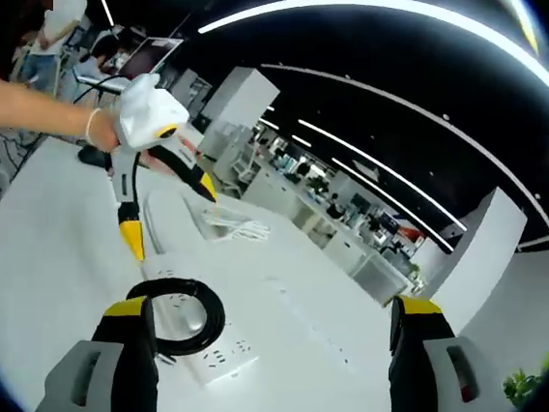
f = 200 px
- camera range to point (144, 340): 5.9cm
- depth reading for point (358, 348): 39.1cm
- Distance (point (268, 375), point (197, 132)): 213.1cm
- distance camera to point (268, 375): 22.0cm
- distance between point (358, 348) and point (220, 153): 461.7cm
